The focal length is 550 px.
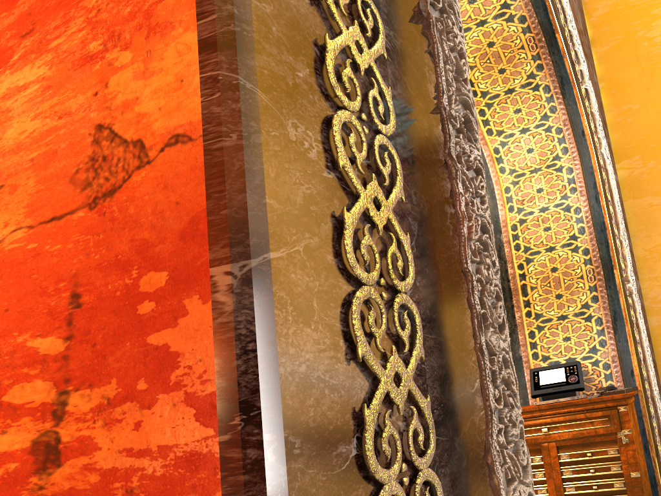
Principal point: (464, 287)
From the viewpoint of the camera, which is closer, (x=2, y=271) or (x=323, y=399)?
(x=323, y=399)

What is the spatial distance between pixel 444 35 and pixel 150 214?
2.86ft

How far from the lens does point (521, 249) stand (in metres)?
5.20

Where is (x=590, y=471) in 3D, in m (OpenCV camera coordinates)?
(1.02, 1.44, 4.30)

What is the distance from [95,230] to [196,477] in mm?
435

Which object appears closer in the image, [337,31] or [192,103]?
[192,103]

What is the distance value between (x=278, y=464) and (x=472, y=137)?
0.95 meters

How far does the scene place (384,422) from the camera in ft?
3.10

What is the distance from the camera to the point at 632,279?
481cm

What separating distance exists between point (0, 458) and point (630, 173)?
22.6ft

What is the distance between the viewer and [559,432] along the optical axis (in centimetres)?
442

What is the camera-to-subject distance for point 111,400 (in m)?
0.80

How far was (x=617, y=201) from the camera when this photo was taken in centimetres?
493

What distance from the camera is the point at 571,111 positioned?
4911 millimetres

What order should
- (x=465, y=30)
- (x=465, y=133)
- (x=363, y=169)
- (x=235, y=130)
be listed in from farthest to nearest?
(x=465, y=30), (x=465, y=133), (x=363, y=169), (x=235, y=130)

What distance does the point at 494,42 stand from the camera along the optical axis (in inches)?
180

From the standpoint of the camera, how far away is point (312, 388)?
81 cm

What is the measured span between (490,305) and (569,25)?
152 inches

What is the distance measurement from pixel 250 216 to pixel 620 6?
775 cm

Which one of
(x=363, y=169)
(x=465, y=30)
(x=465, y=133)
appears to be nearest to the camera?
(x=363, y=169)

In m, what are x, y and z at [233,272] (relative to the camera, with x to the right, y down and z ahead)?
(-0.31, -0.02, 0.74)

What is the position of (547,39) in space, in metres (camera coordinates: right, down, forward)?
(0.66, -2.04, 4.53)

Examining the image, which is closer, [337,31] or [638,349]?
[337,31]
